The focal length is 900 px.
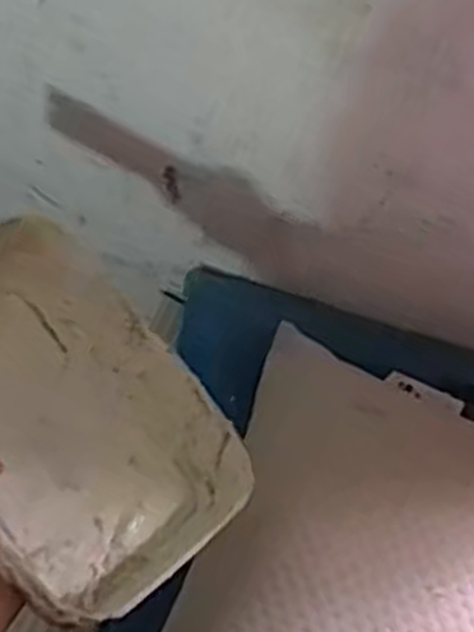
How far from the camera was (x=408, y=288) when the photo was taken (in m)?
0.88

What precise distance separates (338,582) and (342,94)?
1.228 feet

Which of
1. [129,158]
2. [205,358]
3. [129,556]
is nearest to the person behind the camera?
[129,556]

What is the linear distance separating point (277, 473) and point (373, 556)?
0.11m

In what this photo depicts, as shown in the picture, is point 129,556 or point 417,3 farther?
point 129,556

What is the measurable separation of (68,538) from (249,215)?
1.199 feet

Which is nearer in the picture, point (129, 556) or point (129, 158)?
point (129, 556)

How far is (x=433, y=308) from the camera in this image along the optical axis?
2.928ft

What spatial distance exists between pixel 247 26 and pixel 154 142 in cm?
18.6

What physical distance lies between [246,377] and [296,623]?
30.4 cm

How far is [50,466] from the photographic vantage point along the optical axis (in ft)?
2.09

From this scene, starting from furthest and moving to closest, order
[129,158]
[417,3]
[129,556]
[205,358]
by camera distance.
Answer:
[205,358] > [129,158] > [129,556] > [417,3]

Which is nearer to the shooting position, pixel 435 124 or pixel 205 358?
pixel 435 124

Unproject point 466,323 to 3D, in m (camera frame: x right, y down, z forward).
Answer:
(0.229, 0.007, 0.886)

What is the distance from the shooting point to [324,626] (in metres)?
0.70

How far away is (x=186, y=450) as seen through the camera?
2.271 feet

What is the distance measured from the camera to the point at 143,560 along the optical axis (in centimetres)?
63.4

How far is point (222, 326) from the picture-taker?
0.94 meters

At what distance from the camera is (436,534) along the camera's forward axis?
73.7 cm

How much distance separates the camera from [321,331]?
0.96 metres

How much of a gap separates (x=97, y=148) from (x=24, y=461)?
31.8cm

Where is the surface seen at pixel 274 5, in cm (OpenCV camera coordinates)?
(2.5, -20.4, 59.1)

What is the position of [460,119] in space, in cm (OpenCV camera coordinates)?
(16.1, -14.1, 64.0)
